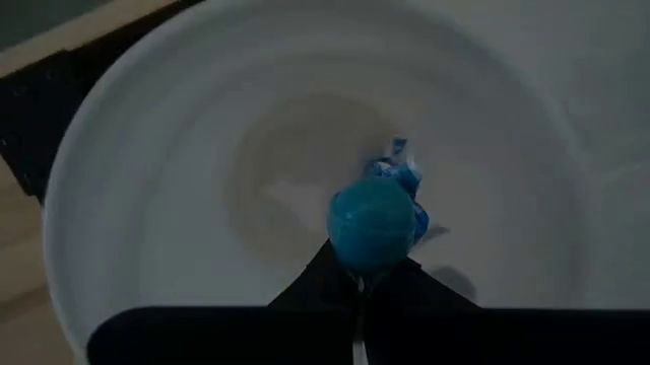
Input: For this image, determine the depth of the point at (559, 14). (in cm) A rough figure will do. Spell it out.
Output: eighteen centimetres
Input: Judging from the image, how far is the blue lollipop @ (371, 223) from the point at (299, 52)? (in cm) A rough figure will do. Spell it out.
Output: fourteen centimetres
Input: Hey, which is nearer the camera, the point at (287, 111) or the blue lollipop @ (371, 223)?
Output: the blue lollipop @ (371, 223)
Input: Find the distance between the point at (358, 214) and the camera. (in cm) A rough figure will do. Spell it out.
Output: seven centimetres
